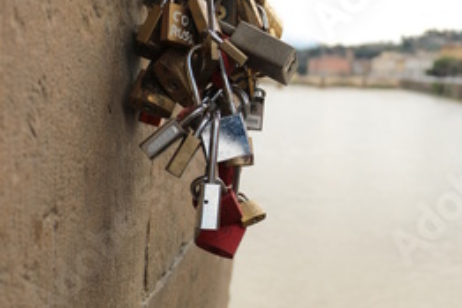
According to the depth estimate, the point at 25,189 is 26.8 inches from the camera.
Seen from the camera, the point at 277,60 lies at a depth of 34.3 inches.
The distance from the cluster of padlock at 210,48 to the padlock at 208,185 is 3.9 inches.
